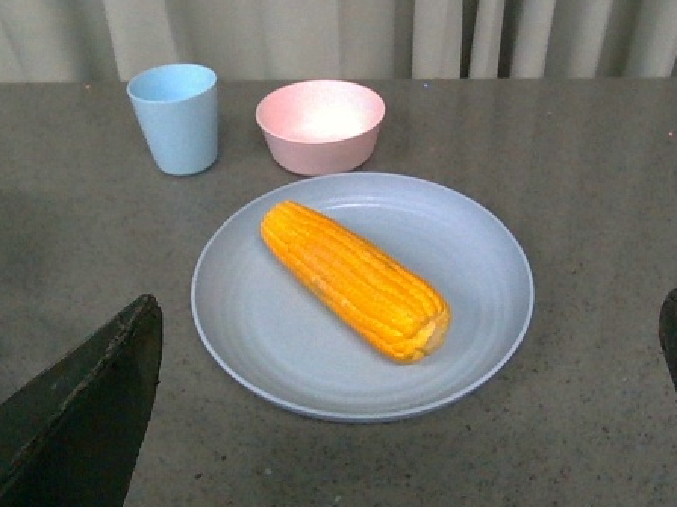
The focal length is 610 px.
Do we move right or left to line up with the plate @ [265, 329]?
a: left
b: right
a: left
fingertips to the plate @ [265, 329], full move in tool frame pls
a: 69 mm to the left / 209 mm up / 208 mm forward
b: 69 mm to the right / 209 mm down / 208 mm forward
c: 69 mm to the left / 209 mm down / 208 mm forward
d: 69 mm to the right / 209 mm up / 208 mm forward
c: 69 mm to the left / 209 mm down / 208 mm forward
